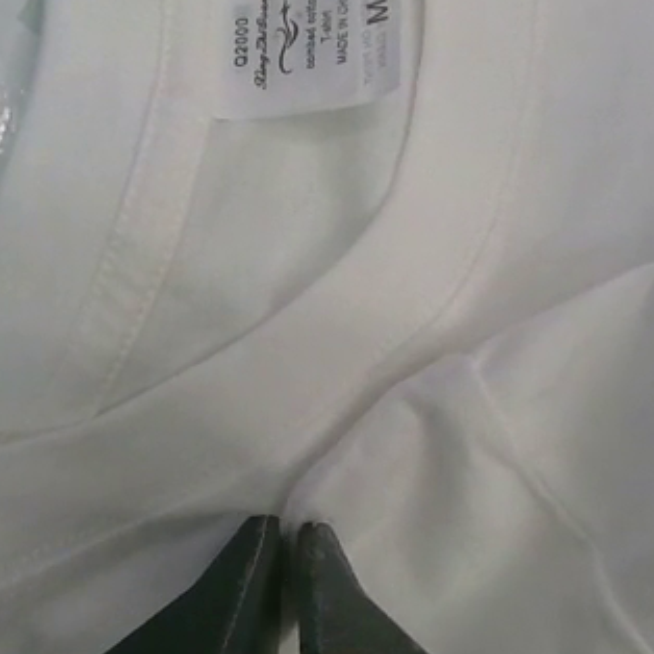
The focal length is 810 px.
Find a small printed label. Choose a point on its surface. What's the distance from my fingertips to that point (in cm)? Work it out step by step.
Where the fingertips would meet: pixel (289, 538), depth ≈ 14.8 cm
Small printed label: pixel (309, 44), depth ≈ 13.5 cm
Ahead = object depth - fingertip depth = 13.5 - 14.8 = -1.3 cm
Right of the fingertips ≈ 0.4 cm
Down from the fingertips ≈ -8.4 cm
Total distance = sqrt(ahead^2 + right^2 + down^2) = sqrt((-1.3)^2 + 0.4^2 + (-8.4)^2) = 8.5 cm
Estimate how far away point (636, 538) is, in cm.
15.8
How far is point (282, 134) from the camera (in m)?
0.142
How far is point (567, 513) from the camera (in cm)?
16.1
